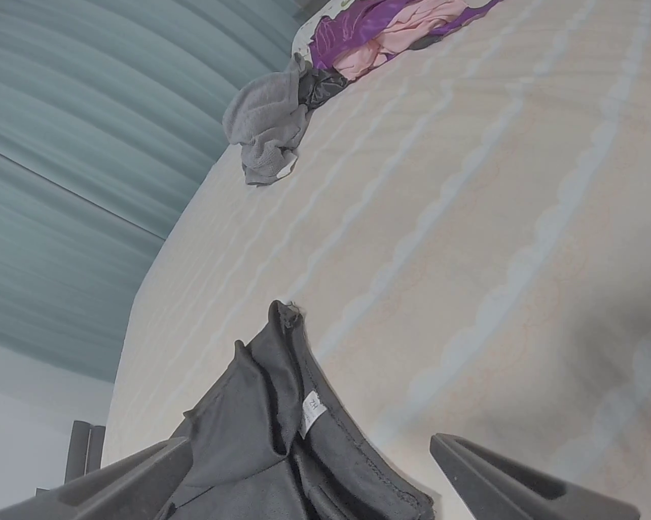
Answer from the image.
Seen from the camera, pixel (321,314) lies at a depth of 21 centimeters.
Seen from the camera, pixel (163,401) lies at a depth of 35 centimeters.
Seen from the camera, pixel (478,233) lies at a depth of 15 centimeters.
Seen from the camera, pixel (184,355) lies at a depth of 36 centimeters.
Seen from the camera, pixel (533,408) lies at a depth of 9 centimeters.
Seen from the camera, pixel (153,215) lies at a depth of 145 centimeters.
